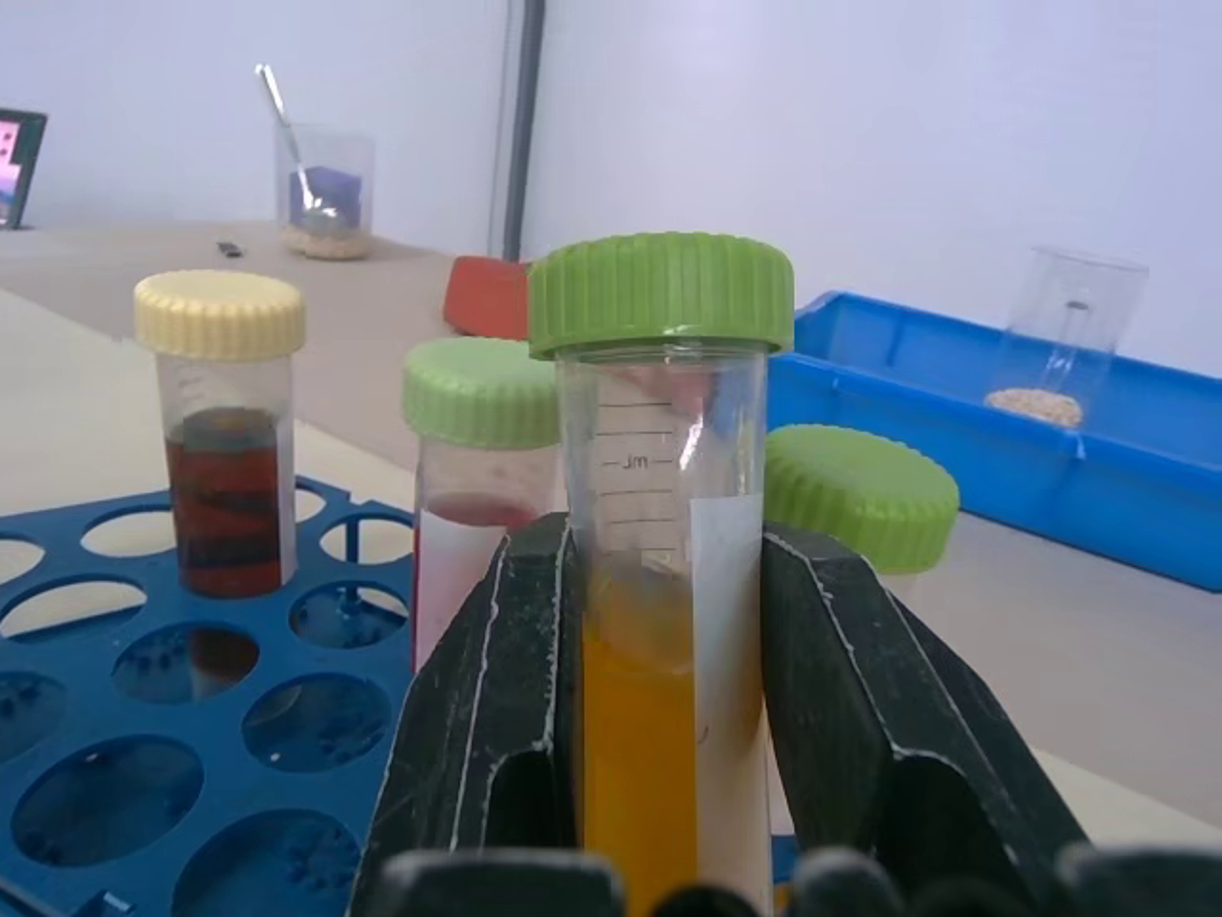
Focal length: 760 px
quick one: in the image, would the blue rack at 1127,488 go down or up to get to the partly hidden green cap at 652,285?
Up
Moving the partly hidden green cap at 652,285 horizontally to reach the blue rack at 1127,488: right or left?
Right
Would you say the partly hidden green cap at 652,285 is closer to the viewer than the cream cap at 231,316, or farther from the viewer?
Closer
To bring the cream cap at 231,316 to the blue rack at 1127,488, should the robot move it toward the left or the right side of the image?
Right
Toward the cream cap at 231,316, does the blue rack at 1127,488 need to move up or down in the image?
Up
would the partly hidden green cap at 652,285 travel farther from the camera or closer to it on its way to the blue rack at 1127,488?
Farther
Is the partly hidden green cap at 652,285 too wide to fit in the gripper, which opens to 1 inch?
No
